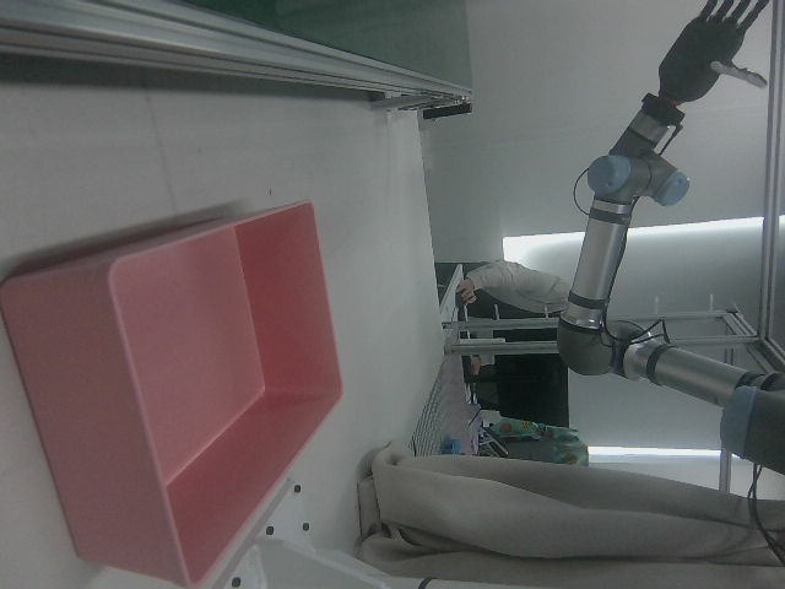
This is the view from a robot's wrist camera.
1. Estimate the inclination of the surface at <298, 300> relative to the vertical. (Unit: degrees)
2
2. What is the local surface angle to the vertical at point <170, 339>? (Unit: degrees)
90
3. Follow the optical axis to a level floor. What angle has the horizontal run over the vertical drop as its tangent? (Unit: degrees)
74
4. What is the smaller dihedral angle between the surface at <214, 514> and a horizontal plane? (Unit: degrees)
87
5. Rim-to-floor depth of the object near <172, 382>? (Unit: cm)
10
